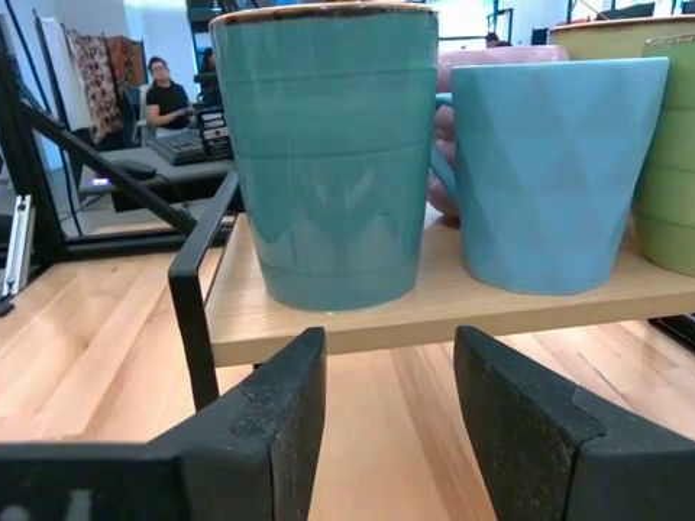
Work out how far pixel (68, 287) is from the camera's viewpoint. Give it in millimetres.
622 millimetres.
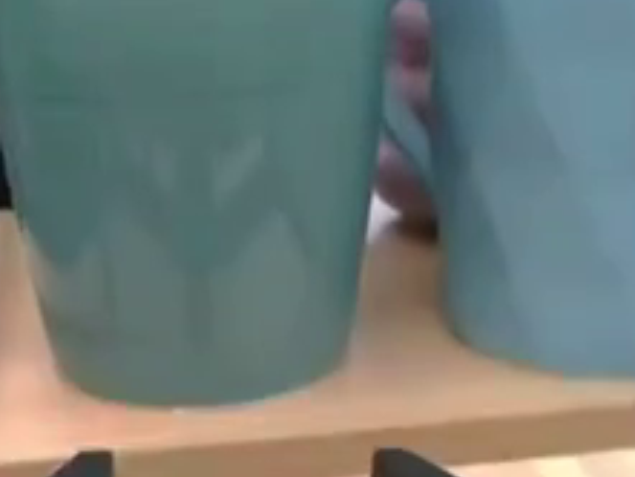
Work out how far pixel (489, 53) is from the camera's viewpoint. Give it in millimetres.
212 millimetres.
